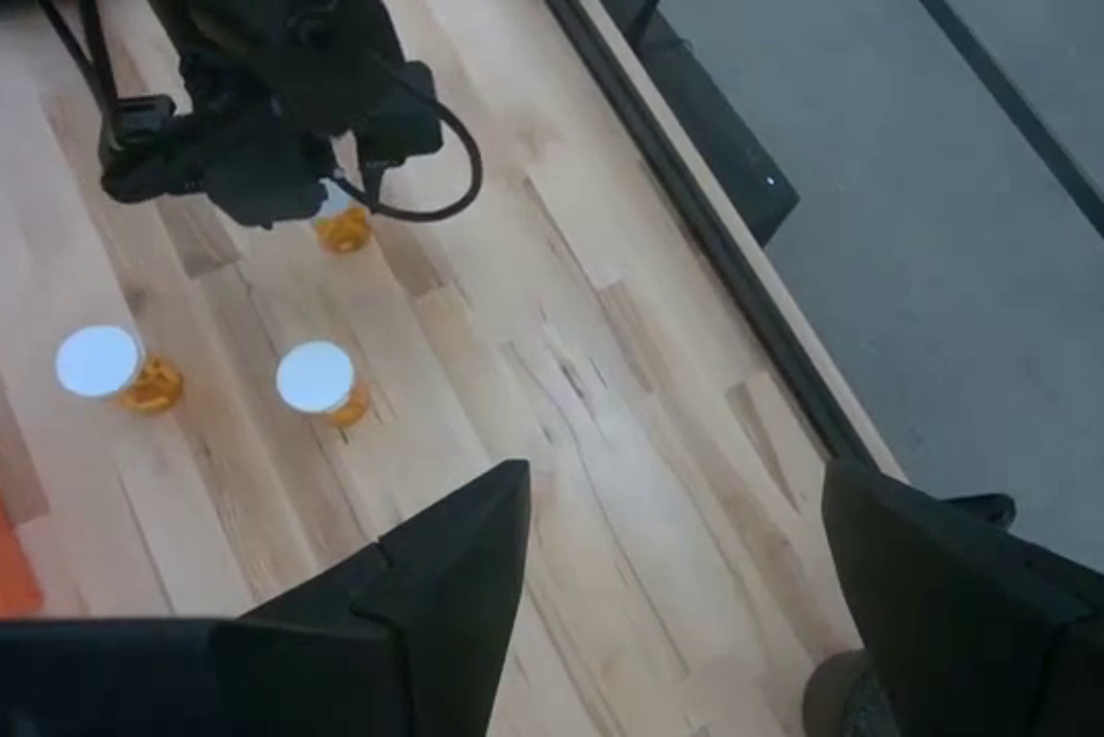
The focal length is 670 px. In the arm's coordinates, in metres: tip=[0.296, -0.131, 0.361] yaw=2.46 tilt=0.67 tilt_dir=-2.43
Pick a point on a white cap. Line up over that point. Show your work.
White cap: pixel (98, 364)
Where the gripper would land: (553, 551)
Error right in the picture ≈ -0.278 m
Error up in the picture ≈ 0.103 m
Picture right, in the arm's axes = (cos(yaw), sin(yaw)) = (cos(2.46), sin(2.46)) = (-0.777, 0.630)
Picture up, in the arm's axes = (-sin(yaw), cos(yaw)) = (-0.630, -0.777)
Move = error right × picture right + error up × picture up = -0.278 × (-0.777, 0.630) + 0.103 × (-0.630, -0.777) = (0.151, -0.255) m
Target = tip + move = (0.296, -0.131) + (0.151, -0.255) = (0.447, -0.386) m
Length of the move = √(0.151² + (-0.255)²) = 0.296 m
Lined up before moving (within 0.02 m)? 0.296 ≥ 0.02, so no
